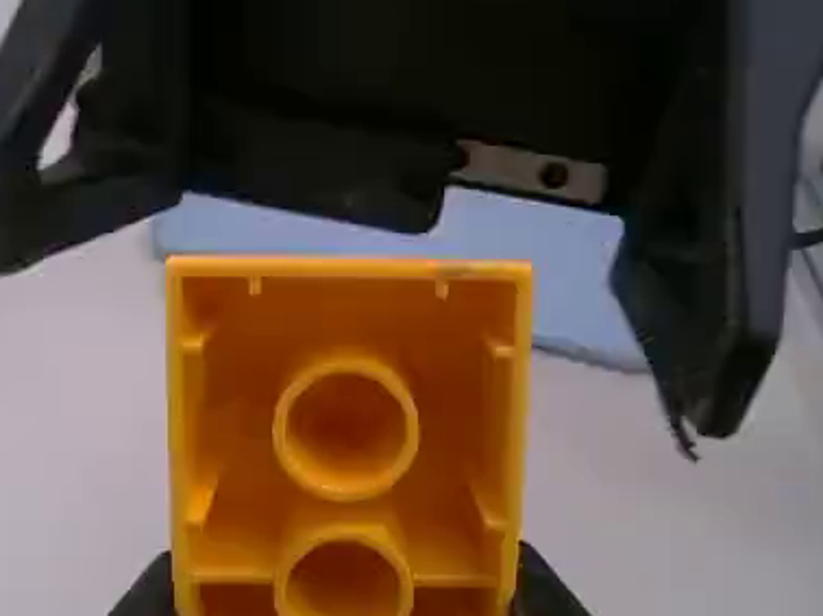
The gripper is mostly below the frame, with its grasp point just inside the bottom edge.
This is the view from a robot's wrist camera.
My fingers reach the block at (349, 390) once I move zero centimetres to the right, three centimetres up and zero centimetres forward.
